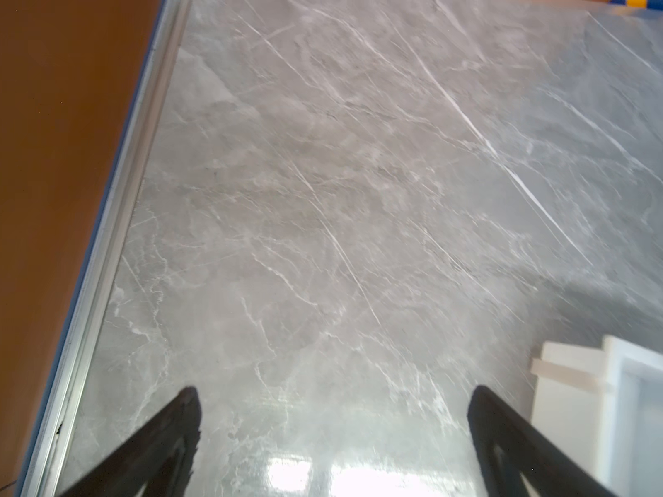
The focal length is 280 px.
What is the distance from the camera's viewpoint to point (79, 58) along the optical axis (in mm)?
296

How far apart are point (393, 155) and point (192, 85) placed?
0.250 meters

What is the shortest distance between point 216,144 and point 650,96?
0.528m

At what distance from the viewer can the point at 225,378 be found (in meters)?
0.272

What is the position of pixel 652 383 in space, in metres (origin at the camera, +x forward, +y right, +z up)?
(0.263, 0.314, -0.123)

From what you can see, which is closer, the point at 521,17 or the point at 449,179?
the point at 449,179

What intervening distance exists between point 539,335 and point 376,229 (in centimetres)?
19.3

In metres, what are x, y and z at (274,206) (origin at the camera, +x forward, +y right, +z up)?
(0.304, -0.061, 0.042)

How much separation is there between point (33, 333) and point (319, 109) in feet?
1.185

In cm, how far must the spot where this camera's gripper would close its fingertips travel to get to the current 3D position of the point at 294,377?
19.2

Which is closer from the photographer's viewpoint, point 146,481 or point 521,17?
point 146,481

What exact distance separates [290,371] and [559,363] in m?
0.243

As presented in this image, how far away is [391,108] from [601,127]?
0.253 m

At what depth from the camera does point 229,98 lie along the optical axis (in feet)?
1.083

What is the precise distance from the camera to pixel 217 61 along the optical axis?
13.38 inches

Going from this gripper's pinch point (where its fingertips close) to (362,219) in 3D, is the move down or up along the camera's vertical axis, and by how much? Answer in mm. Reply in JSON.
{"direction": "up", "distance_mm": 79}

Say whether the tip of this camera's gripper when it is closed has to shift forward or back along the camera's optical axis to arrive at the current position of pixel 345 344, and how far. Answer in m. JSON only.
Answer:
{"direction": "forward", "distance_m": 0.181}

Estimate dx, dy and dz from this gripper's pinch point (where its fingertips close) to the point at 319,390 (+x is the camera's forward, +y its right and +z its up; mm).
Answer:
(173, -15, -78)

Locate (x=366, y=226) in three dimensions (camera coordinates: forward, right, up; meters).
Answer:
(0.299, 0.038, 0.022)

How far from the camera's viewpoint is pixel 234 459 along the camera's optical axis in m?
0.258

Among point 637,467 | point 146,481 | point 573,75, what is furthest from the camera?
point 573,75

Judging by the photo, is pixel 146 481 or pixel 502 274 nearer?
pixel 146 481

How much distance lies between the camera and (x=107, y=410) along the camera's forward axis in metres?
0.266

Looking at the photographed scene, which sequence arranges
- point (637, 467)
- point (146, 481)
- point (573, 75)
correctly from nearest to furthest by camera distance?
point (146, 481)
point (637, 467)
point (573, 75)

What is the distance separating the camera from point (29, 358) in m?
0.278

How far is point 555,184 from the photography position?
1.009 ft

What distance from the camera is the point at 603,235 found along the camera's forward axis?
0.296 meters
